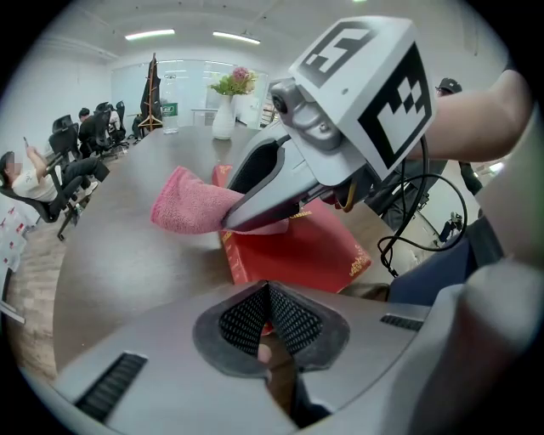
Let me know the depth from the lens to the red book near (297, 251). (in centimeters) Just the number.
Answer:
14.3
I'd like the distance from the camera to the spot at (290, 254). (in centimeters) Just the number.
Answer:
13.8
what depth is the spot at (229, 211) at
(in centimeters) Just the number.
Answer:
13.0
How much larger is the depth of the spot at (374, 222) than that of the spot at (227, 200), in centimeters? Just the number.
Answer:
21.8
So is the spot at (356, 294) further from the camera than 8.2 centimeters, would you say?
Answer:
Yes.
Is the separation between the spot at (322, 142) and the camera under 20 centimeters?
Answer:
Yes.
